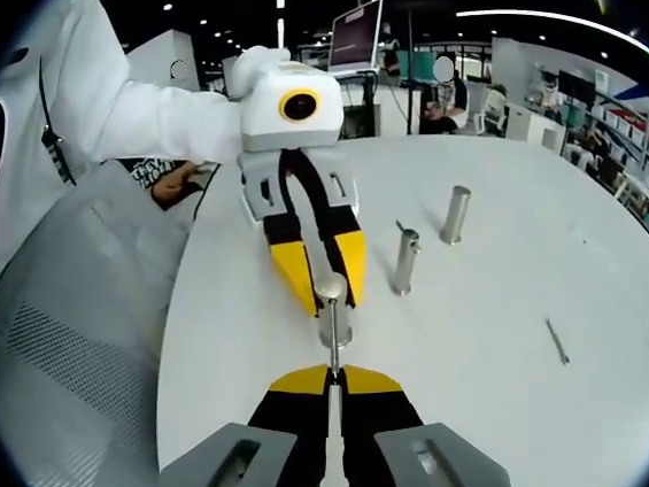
<question>Which is at less depth: the surface at (495,169) or the surface at (246,230)?</question>
<answer>surface at (246,230)</answer>
<question>Is it the surface at (334,468) or the surface at (386,134) that's closer to the camera?</question>
<answer>surface at (334,468)</answer>
<question>nearer the camera? the surface at (491,396) or the surface at (193,387)</question>
<answer>surface at (491,396)</answer>
<question>Less than 5 inches from the camera: is that where the surface at (516,209) is?</question>
<answer>no</answer>
